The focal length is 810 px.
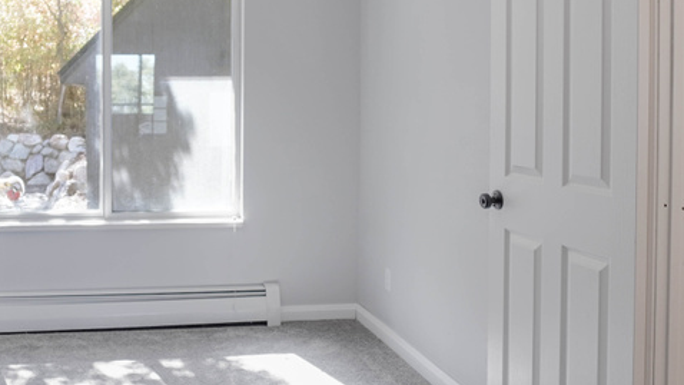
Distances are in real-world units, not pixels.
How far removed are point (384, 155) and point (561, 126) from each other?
5.96 feet

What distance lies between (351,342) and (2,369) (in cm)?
176

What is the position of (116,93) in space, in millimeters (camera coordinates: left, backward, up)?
(1251, -4370, 543)

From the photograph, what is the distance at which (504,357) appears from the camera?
3.06 m

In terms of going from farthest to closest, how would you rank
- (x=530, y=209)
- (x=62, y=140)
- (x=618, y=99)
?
(x=62, y=140)
(x=530, y=209)
(x=618, y=99)

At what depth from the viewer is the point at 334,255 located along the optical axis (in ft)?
15.8

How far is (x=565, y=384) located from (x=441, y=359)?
1136 millimetres

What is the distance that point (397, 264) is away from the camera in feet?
14.1

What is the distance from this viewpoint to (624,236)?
7.98 ft

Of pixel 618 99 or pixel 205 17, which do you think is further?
pixel 205 17

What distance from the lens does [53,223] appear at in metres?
4.28

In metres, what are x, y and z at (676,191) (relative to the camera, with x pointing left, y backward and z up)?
(-0.89, -2.40, 0.01)

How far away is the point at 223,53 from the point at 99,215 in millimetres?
1150

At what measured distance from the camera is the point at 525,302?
2.92 meters

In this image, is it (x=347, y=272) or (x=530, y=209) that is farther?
(x=347, y=272)

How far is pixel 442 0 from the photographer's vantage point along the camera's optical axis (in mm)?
3631

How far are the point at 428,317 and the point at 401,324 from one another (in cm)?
35

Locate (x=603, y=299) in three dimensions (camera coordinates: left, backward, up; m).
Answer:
(-0.74, -2.55, -0.30)

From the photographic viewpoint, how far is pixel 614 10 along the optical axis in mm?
2406

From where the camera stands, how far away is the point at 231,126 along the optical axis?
4.60m

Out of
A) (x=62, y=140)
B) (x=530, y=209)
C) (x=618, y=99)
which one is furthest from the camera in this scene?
(x=62, y=140)

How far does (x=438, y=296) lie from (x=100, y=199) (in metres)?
1.90

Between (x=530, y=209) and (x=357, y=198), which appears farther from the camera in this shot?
(x=357, y=198)
